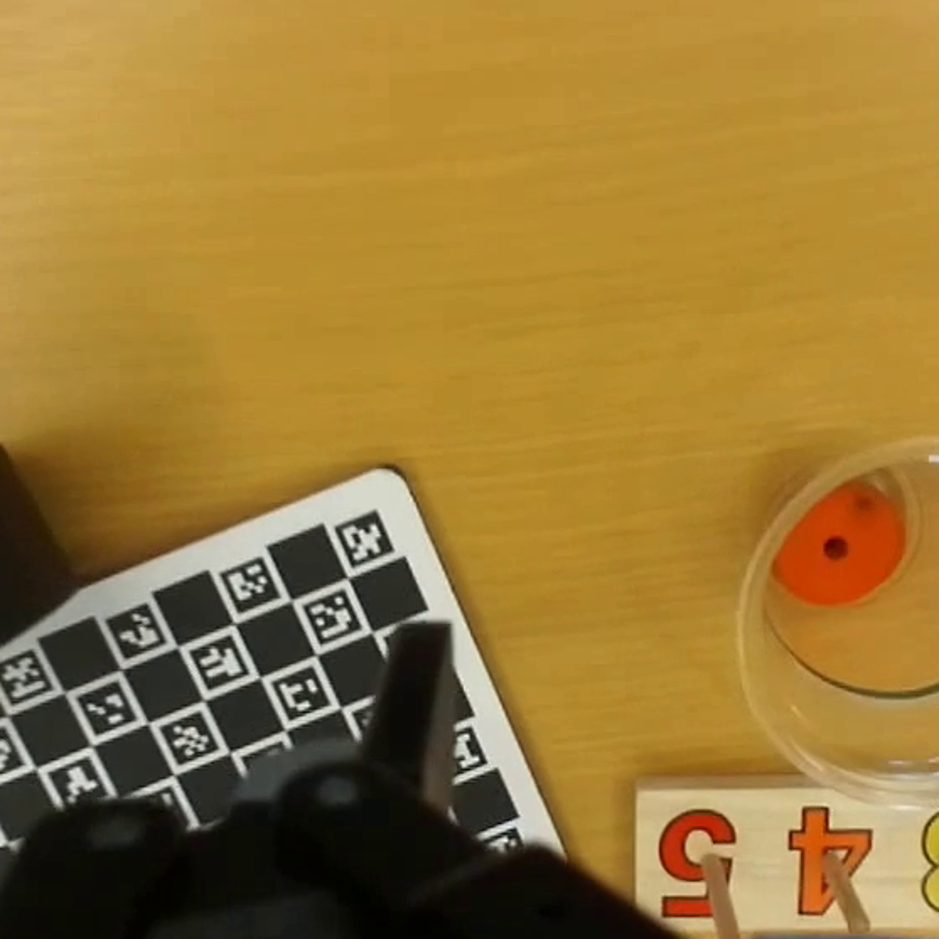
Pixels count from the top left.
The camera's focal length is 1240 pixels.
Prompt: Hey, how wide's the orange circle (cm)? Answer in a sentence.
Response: Side to side, the width of the orange circle is about 4.2cm.

